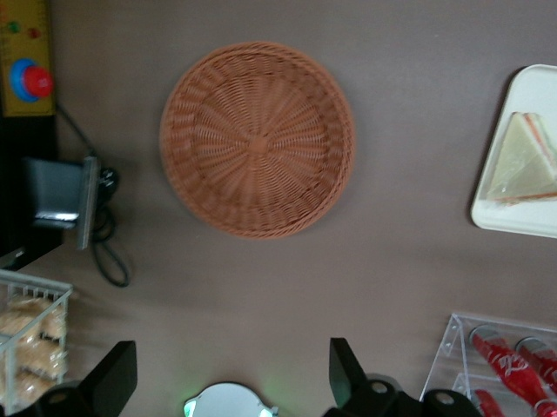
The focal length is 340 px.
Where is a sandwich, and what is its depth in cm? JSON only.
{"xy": [525, 174], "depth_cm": 55.7}
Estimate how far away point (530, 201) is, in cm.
57.2
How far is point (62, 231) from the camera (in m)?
0.618
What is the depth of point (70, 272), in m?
0.642
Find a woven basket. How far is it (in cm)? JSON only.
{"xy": [258, 125], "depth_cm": 53.7}
